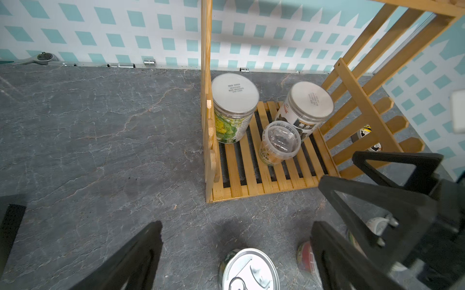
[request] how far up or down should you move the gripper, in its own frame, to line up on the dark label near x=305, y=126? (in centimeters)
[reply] Move 2.8 centimeters down.
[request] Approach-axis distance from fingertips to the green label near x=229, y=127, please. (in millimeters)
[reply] 200 millimeters or so.
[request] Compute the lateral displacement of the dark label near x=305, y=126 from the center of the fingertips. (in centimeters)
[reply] It's 13.1 centimeters right.
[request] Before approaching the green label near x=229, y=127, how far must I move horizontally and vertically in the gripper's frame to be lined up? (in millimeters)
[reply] Go 8 millimeters left and 22 millimeters down.
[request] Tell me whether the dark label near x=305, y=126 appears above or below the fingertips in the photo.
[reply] The dark label near x=305, y=126 appears above the fingertips in the photo.
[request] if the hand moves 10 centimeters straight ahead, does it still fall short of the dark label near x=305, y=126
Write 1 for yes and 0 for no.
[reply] 1
